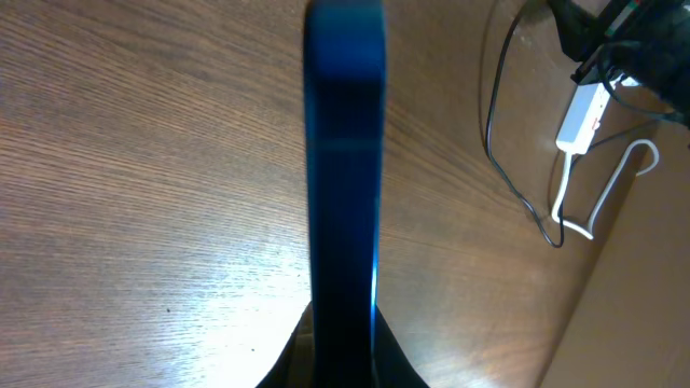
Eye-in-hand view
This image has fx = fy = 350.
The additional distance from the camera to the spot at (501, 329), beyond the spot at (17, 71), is 407 mm.
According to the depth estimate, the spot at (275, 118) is 226 mm from the camera.
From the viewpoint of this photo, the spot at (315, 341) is 63 mm away.
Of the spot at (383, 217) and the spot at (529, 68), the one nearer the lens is the spot at (383, 217).
